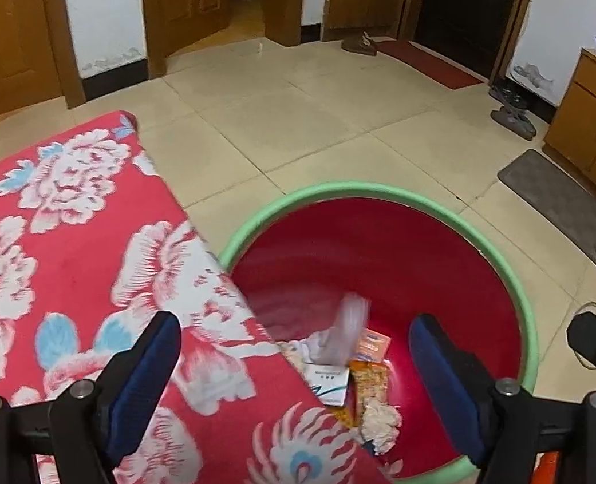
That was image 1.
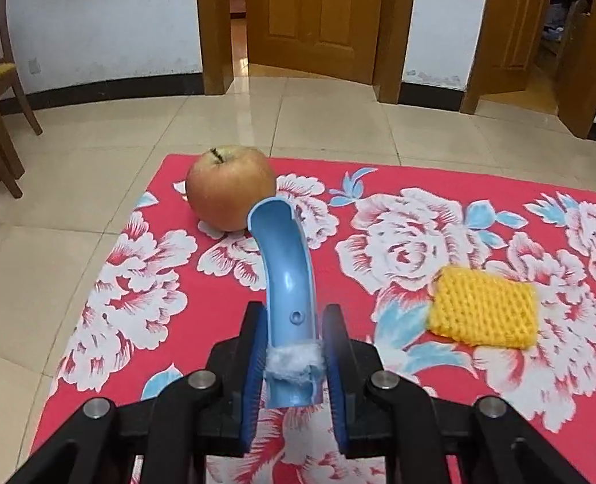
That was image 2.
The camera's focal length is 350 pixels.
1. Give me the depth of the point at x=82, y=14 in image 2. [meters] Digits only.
1.258
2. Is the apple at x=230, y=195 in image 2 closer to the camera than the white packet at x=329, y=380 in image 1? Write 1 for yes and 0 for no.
1
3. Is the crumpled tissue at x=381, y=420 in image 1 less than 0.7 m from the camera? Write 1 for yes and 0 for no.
1
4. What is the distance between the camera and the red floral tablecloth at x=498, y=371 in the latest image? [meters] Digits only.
0.199
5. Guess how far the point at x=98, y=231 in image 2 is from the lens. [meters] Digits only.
1.011
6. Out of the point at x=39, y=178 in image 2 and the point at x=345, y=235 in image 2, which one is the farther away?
point at x=39, y=178 in image 2
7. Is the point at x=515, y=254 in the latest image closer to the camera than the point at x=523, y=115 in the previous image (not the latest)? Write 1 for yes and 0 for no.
1
